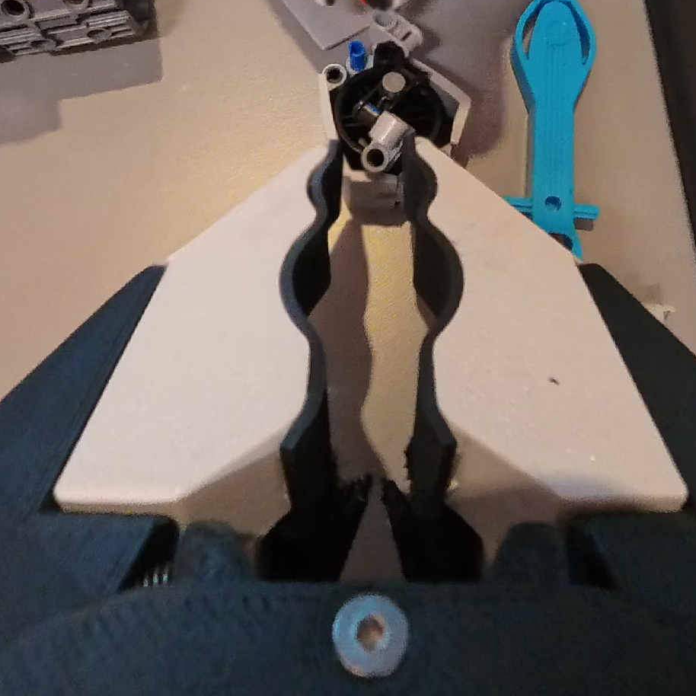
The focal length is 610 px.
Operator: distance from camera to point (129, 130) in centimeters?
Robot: Approximately 18.5 cm.
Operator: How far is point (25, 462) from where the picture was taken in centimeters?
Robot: Approximately 7.3 cm.
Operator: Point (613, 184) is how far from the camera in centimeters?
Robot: Approximately 17.8 cm.
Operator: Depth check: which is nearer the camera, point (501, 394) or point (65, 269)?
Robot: Point (501, 394).
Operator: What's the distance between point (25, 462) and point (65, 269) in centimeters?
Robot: Approximately 12.6 cm.
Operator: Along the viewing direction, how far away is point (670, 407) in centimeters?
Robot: Approximately 7.4 cm.
